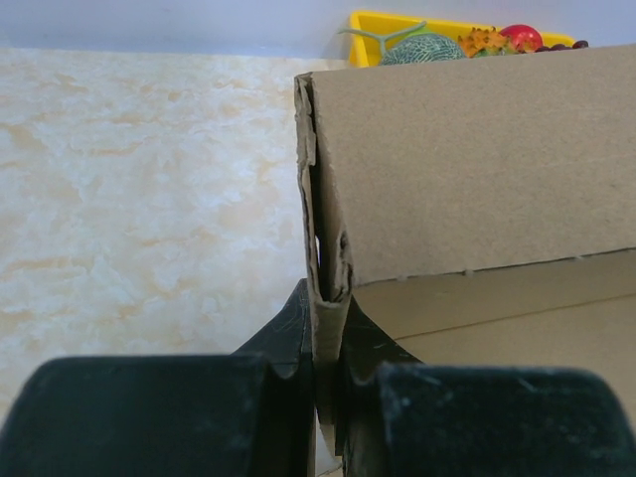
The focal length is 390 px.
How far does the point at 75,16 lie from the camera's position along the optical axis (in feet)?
1.637

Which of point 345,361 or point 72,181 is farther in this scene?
point 72,181

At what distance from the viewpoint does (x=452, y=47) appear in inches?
17.17

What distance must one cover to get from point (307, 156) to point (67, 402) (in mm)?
60

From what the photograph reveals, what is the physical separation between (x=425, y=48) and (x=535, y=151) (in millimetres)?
409

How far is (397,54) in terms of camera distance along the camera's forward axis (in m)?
0.444

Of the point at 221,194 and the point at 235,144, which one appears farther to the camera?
the point at 235,144

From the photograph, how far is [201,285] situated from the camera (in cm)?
37.6

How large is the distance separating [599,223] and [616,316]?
0.218m

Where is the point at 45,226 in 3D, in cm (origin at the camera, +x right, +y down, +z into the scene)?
(-27.7, -1.3, 38.2)

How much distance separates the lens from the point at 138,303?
35.7 centimetres

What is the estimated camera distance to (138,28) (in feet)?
1.727

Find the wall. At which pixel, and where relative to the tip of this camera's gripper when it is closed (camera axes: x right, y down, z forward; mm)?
(179, 22), offset (-198, -317, 379)

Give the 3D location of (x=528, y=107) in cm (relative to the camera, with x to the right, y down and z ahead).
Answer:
(4.4, -2.8, 8.3)

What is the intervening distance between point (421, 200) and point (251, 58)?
0.572m

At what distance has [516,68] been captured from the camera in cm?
9.0

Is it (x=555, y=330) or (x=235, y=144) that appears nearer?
(x=555, y=330)

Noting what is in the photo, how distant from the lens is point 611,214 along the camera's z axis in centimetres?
6.9
